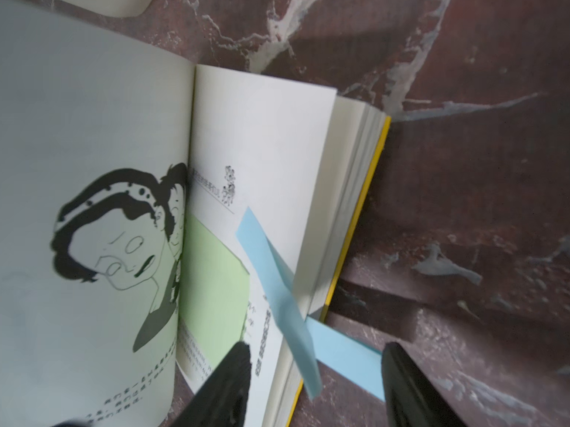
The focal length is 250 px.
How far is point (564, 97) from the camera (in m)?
0.082
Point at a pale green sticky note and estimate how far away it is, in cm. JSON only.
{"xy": [214, 276], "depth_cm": 14.8}
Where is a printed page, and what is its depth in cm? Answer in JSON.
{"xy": [81, 98], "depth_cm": 9.3}
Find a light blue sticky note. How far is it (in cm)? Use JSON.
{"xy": [251, 235], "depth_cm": 12.0}
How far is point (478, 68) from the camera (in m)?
0.092
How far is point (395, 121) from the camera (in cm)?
10.9
